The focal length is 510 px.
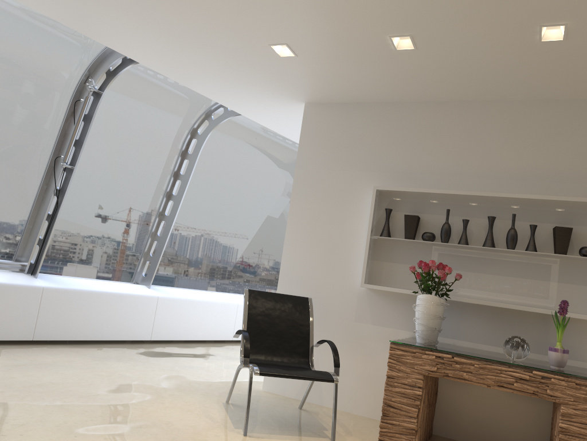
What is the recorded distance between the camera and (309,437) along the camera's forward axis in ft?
11.9

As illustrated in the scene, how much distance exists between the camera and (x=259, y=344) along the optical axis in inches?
165

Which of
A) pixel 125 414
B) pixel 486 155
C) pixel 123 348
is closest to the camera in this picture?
pixel 125 414

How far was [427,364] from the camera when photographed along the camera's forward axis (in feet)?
11.8

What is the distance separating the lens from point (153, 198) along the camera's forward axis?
6.79m

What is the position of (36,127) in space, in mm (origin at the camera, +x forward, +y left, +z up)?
(5426, 2744, 988)

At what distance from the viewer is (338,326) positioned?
4713 millimetres

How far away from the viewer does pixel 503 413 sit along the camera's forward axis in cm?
404

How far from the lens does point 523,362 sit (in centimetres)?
359

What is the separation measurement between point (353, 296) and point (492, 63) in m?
2.27

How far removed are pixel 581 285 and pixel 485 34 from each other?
199 cm

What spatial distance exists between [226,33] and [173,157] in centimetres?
310

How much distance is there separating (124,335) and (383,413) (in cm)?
380

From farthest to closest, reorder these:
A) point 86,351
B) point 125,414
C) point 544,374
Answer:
point 86,351 → point 125,414 → point 544,374

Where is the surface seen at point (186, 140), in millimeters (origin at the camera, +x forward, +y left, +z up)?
(6829, 1436, 1066)

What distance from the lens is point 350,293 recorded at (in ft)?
15.5

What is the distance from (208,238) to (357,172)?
11.5ft

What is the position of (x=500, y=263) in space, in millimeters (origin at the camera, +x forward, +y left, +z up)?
(4083, -1664, -343)

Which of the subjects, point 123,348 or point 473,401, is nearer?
point 473,401

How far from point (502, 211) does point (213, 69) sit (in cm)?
285

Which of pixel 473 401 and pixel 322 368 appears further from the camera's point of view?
pixel 322 368

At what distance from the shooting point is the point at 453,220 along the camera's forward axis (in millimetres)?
4288

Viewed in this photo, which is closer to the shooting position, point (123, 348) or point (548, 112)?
point (548, 112)
